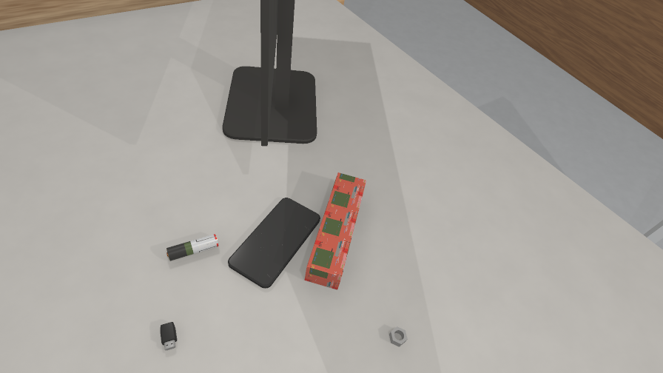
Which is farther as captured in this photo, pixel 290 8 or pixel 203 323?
pixel 290 8

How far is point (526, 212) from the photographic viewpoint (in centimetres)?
67.0

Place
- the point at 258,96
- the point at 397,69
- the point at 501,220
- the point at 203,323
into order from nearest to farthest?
the point at 203,323
the point at 501,220
the point at 258,96
the point at 397,69

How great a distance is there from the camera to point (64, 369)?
1.396ft

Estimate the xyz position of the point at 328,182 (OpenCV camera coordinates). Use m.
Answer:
(-0.006, -0.007, 0.654)

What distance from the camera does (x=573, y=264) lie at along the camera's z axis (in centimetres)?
61.0

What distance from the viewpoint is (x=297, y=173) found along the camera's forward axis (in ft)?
2.157

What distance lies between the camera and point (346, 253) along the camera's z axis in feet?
1.715

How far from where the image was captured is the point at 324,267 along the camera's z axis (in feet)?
1.655

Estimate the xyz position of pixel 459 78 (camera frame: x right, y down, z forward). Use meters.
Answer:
(0.830, -0.705, 2.538)

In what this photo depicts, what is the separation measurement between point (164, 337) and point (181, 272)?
0.090m

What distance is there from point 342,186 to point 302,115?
0.212 meters

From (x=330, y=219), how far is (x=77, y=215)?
0.357 m

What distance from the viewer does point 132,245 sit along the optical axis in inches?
20.95

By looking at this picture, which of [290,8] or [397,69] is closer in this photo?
[290,8]

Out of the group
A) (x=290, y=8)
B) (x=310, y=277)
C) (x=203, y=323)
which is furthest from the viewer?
(x=290, y=8)

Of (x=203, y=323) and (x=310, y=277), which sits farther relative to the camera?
(x=310, y=277)

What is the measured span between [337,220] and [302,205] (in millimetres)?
75

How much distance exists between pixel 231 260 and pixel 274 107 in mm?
334

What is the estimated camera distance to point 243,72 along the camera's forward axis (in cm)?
80.6

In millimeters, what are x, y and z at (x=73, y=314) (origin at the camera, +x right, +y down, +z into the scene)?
(-307, 152, 464)

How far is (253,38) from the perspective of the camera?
0.915m

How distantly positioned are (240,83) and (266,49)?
411 millimetres
